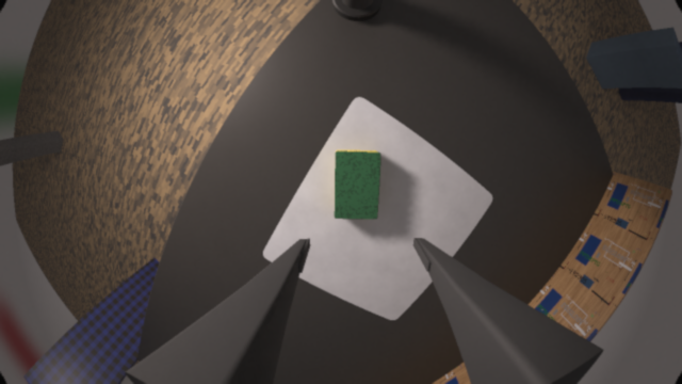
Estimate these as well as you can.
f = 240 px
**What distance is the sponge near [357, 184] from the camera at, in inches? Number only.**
15.3

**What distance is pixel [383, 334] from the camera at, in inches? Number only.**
20.5

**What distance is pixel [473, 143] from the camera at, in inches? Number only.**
16.0

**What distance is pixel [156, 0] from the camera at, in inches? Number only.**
33.6

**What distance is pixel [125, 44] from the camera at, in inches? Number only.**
36.1

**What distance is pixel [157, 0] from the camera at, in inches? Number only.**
33.6

